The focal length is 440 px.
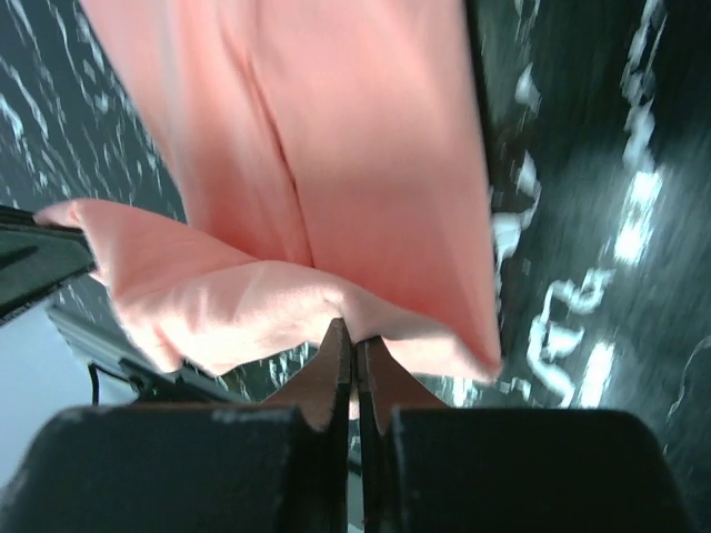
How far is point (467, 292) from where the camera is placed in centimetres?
21.4

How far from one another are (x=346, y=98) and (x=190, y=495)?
0.186 meters

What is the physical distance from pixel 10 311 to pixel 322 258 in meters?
0.161

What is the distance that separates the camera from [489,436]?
0.033m

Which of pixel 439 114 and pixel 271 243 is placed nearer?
pixel 439 114

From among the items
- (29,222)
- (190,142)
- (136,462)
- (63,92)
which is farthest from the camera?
(63,92)

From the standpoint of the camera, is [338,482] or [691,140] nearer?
[338,482]

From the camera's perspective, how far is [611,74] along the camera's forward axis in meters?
0.141

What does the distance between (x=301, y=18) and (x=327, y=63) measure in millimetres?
20

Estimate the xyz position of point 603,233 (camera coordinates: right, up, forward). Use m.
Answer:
(0.096, 0.015, 0.170)

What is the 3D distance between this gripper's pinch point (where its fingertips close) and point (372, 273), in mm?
89

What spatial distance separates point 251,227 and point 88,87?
16.2 cm

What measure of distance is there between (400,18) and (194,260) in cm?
14.2

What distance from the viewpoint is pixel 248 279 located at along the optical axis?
0.186 meters

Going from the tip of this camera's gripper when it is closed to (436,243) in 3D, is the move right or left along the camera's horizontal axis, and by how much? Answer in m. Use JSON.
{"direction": "right", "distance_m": 0.038}

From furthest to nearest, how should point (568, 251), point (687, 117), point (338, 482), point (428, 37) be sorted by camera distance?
point (568, 251), point (428, 37), point (687, 117), point (338, 482)

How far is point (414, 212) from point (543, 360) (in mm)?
101

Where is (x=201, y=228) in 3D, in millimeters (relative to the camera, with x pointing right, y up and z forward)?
(-104, 28, 286)

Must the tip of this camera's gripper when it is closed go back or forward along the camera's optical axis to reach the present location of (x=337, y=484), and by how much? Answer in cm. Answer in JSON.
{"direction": "back", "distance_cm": 9.3}

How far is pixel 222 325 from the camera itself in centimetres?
18.8

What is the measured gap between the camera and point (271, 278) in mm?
178

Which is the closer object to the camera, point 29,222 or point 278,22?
point 278,22

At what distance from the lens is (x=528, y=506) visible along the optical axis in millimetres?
30

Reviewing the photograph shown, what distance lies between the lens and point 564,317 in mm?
201

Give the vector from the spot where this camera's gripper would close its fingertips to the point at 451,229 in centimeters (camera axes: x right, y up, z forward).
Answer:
(4.4, 3.9, 5.1)

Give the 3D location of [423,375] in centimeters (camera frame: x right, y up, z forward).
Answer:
(4.1, -6.6, 27.6)

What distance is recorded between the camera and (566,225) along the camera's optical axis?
0.580ft
